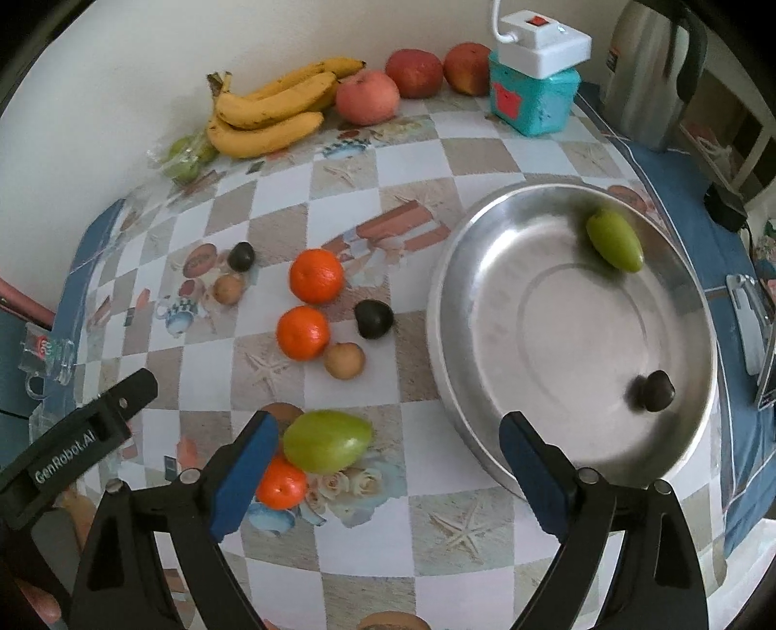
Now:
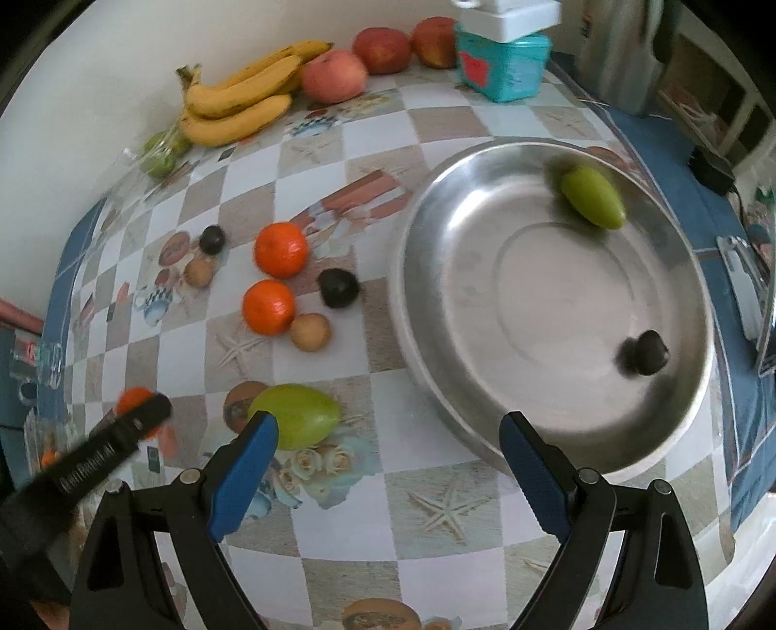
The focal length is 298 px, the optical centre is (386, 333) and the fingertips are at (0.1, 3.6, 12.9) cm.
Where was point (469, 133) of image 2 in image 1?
[500, 168]
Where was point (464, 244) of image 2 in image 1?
[494, 283]
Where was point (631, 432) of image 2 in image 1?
[636, 464]
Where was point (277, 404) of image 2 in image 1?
[306, 427]
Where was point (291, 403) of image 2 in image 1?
[321, 427]
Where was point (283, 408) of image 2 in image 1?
[312, 431]
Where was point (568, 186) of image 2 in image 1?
[592, 228]
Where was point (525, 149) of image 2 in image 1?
[555, 190]
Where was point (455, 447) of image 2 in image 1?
[477, 474]
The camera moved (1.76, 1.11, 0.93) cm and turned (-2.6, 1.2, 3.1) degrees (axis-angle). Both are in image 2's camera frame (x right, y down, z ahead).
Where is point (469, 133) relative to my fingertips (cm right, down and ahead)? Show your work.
Match in image 1: (500, 168)
Lens distortion: too large to triangulate
Depth by eye ≈ 21.7 cm
Right of the camera ≈ 7.5 cm
Down from the camera ≈ -18.0 cm
Offset = (right, down, depth) − fingertips = (7.5, -18.0, 21.7) − (0.1, 3.6, 12.9) = (7.4, -21.6, 8.8) cm
Would closing now pinch that exact spot? no
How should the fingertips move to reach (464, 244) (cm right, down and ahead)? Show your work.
Match in image 1: (494, 283)
Lens distortion: too large to triangulate
Depth by eye ≈ 18.9 cm
Right of the camera ≈ 5.2 cm
Down from the camera ≈ -5.9 cm
Offset = (right, down, depth) − fingertips = (5.2, -5.9, 18.9) − (0.1, 3.6, 12.9) = (5.1, -9.5, 6.0) cm
Would closing now pinch that exact spot? no
